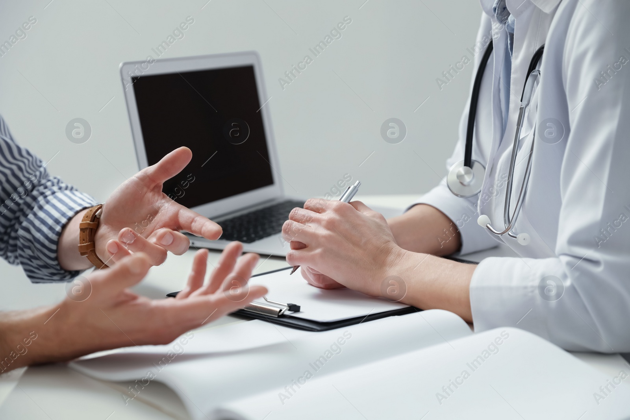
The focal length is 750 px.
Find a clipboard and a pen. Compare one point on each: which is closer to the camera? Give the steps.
Clipboard: at (306, 304), depth ~ 76.2 cm
Pen: at (343, 199), depth ~ 86.7 cm
Depths: 76.2 < 86.7
Answer: clipboard
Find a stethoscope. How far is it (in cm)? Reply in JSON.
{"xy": [474, 171], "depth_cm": 93.4}
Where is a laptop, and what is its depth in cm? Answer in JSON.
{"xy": [215, 142], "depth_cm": 117.8}
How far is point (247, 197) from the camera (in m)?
1.237
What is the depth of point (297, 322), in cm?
71.4
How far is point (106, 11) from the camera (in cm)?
158.6
